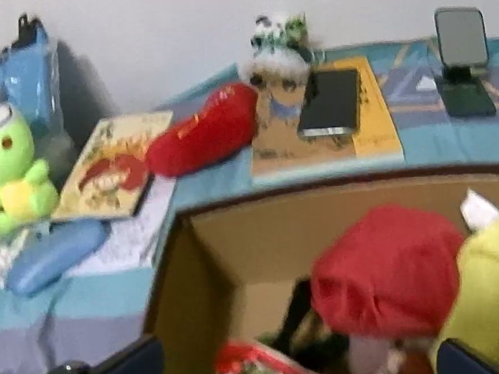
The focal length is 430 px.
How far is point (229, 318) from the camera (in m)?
0.36
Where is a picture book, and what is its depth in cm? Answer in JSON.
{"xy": [105, 186], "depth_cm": 52.0}
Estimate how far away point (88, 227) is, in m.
0.47
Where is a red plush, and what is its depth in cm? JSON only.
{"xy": [197, 142], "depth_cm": 49.6}
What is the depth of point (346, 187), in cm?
31.3
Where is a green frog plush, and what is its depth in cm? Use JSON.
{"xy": [22, 196], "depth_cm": 49.1}
